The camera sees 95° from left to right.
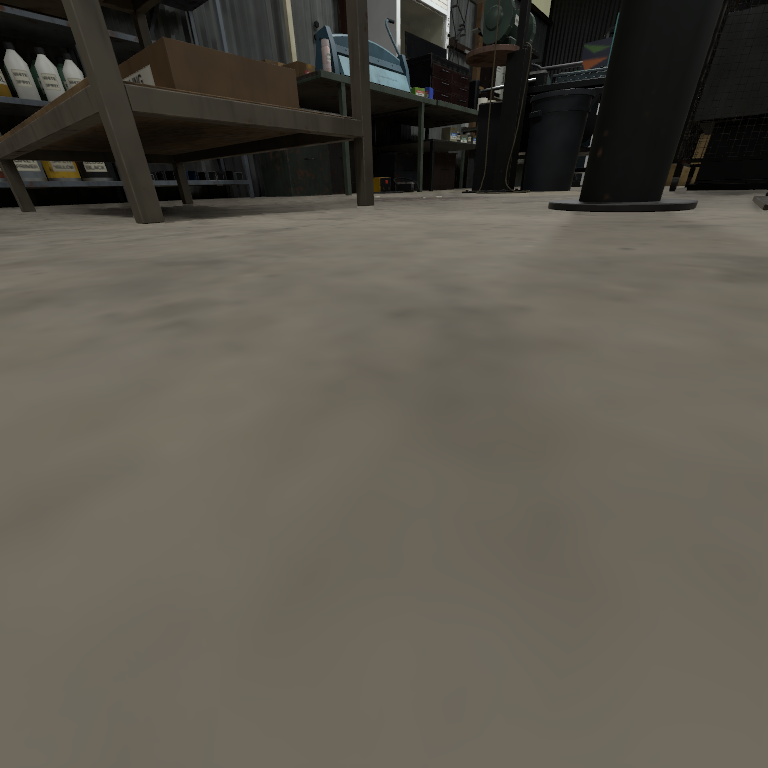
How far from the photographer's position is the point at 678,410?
10.0cm

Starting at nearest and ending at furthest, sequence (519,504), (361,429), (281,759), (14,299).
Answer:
(281,759) < (519,504) < (361,429) < (14,299)

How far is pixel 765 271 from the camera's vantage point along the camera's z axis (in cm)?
24.2

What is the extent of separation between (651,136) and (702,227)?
38.6cm

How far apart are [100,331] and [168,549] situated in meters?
0.153

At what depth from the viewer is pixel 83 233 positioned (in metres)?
0.613

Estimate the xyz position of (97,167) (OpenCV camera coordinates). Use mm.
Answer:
(-1904, -1439, 2342)

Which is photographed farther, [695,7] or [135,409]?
[695,7]

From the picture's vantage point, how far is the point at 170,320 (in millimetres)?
182

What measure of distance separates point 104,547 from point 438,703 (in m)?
0.063

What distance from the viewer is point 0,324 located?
0.600ft

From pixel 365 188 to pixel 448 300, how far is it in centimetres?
119.4

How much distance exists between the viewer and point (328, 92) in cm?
309.8

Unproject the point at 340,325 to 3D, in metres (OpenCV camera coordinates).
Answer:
(-0.021, -0.028, 0.168)

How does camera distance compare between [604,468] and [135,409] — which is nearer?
[604,468]

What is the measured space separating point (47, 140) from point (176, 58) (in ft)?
1.812

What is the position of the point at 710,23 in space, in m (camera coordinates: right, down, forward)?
(0.581, -0.642, 0.627)

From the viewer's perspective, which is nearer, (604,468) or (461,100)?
(604,468)

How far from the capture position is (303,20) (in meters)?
3.499

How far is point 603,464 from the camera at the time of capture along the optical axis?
0.267 ft

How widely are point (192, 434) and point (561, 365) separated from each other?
12.1 centimetres

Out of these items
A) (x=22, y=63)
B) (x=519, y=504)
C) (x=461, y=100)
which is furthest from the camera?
(x=461, y=100)

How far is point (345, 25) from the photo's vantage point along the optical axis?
3.812 m
